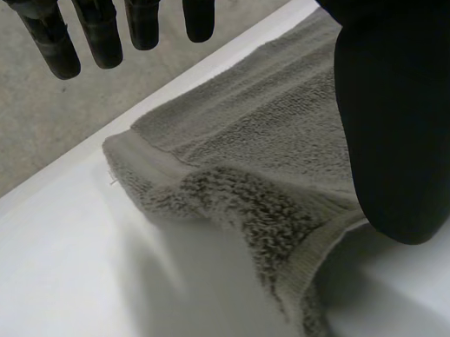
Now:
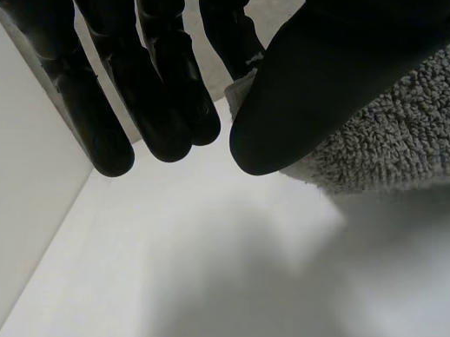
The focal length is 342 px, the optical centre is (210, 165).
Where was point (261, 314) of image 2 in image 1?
out of view
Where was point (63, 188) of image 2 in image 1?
out of view
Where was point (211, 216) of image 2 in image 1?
[44, 286]
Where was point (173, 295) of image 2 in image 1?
out of view
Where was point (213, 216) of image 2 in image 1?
[45, 286]
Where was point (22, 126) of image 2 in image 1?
out of view
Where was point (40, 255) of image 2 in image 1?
out of view
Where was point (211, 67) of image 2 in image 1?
[53, 118]
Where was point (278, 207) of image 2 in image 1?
[108, 261]
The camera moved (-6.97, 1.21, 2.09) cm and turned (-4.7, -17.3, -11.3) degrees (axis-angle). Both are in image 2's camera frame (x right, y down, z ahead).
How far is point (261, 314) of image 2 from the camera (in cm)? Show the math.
In image 1: out of view, so can't triangulate
Depth ≈ 23.1 cm
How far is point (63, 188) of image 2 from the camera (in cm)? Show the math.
In image 1: out of view, so can't triangulate
Depth ≈ 57.4 cm
